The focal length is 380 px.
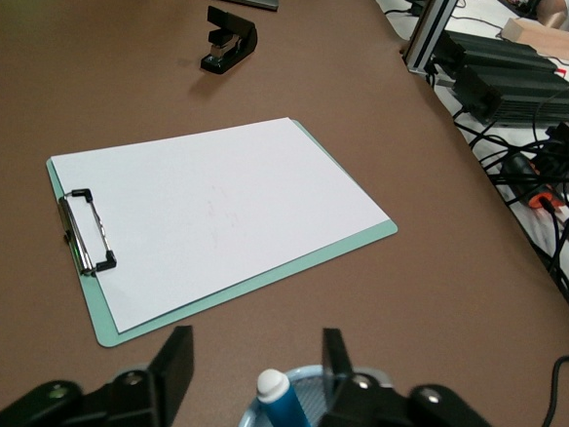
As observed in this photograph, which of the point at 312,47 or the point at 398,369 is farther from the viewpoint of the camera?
the point at 312,47

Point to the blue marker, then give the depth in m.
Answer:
(284,407), 0.157 m

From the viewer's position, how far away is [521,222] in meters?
0.492

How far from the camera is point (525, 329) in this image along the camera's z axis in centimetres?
35.8

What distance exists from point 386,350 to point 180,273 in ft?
0.601

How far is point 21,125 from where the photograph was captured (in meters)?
0.408

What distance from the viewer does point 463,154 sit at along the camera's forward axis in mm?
566

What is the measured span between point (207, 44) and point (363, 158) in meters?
0.355

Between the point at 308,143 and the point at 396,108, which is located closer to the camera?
the point at 308,143

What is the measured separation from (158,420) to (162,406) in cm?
1.4

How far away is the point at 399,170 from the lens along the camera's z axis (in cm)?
50.1

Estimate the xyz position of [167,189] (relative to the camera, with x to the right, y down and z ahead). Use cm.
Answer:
(-12.0, -2.4, 38.4)

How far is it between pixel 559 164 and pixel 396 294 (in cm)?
34.6

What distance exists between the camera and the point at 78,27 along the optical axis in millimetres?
590

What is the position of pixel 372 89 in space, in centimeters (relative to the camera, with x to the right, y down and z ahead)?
(15.4, -21.8, 65.8)

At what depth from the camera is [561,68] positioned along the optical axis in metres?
1.028

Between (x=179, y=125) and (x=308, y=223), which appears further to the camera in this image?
(x=179, y=125)

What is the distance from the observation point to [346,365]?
0.127 metres
